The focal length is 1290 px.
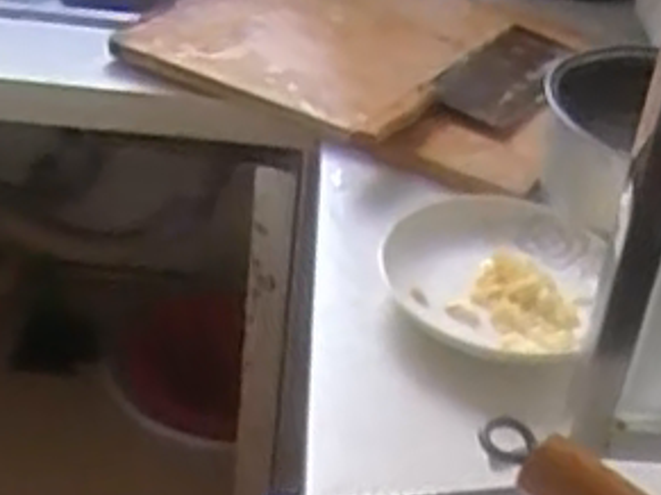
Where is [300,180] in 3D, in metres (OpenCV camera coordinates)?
(-0.026, -0.060, 1.153)

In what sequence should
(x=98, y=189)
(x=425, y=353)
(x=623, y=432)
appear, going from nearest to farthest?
(x=623, y=432) < (x=425, y=353) < (x=98, y=189)

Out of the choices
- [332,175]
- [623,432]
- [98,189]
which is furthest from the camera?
[98,189]

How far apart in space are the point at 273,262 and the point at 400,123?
253mm

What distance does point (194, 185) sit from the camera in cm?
145.2

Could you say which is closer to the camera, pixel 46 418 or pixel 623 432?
pixel 623 432

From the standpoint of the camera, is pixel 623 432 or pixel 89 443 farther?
pixel 89 443

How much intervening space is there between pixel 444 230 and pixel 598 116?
0.144 meters

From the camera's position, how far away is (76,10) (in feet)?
3.837

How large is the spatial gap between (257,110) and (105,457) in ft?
2.115

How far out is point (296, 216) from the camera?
119.4 cm

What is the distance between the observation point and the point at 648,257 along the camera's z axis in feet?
2.145

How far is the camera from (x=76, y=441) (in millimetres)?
1583

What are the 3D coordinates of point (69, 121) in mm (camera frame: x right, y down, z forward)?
(-219, -106, 1089)

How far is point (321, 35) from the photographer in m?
1.188

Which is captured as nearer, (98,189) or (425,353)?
(425,353)

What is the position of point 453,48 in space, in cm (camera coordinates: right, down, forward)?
(11.2, -18.1, 117.2)

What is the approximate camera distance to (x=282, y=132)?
3.604 ft

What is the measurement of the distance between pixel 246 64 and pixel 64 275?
908 millimetres

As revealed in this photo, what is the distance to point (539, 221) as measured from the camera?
0.959 metres

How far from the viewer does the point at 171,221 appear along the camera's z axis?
1.518 meters

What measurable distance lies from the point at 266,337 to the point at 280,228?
5.65 inches

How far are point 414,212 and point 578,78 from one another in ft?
0.521
